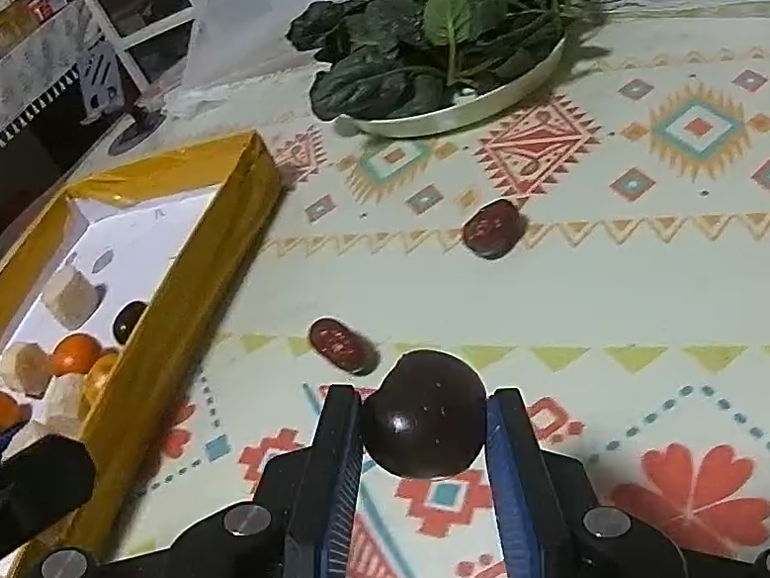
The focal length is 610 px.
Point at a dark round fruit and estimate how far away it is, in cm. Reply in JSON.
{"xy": [422, 428], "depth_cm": 11.6}
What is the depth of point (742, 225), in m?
0.239
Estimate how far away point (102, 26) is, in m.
1.516
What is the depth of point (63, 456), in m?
0.122
